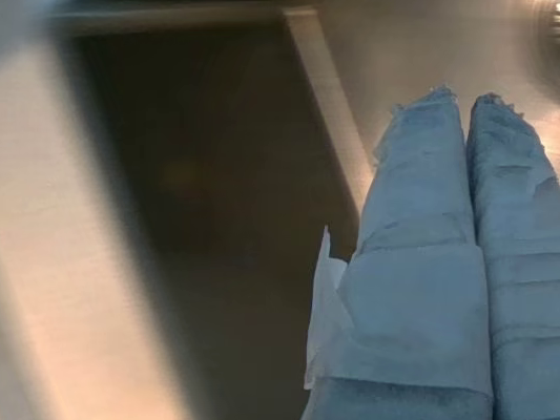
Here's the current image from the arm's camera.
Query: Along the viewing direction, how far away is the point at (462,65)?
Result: 48.6 centimeters
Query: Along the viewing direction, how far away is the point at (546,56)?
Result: 44.5 centimeters
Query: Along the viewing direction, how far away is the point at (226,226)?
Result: 50.9 centimeters
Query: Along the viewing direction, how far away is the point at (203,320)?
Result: 48.0 centimeters
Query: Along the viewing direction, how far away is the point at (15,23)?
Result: 41.7 centimeters
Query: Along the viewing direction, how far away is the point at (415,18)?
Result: 49.7 centimeters
